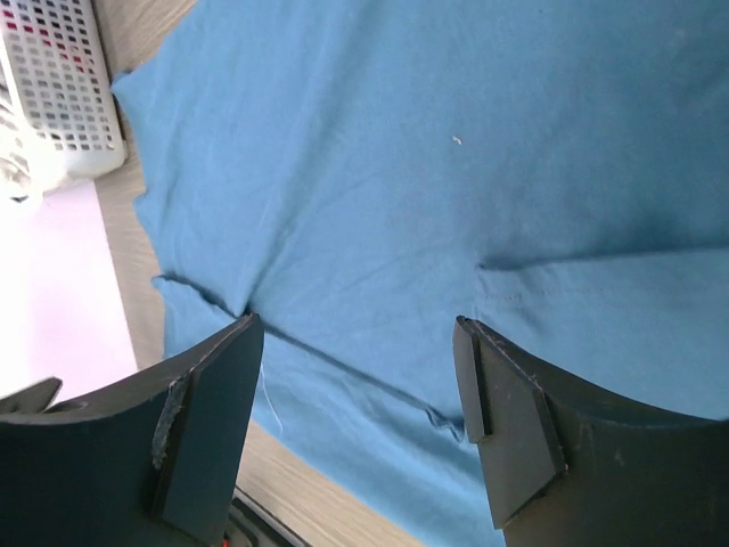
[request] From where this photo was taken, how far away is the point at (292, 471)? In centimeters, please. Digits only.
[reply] 41.4
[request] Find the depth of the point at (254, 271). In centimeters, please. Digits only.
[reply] 36.4
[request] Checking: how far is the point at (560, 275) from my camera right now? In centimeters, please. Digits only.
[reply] 18.9
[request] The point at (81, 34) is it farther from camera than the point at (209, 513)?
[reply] yes
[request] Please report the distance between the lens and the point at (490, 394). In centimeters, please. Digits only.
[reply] 11.3
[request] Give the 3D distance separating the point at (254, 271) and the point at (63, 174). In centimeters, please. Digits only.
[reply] 27.2
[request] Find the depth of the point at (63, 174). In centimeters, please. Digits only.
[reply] 46.7
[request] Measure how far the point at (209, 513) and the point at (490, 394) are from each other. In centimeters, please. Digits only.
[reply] 7.2
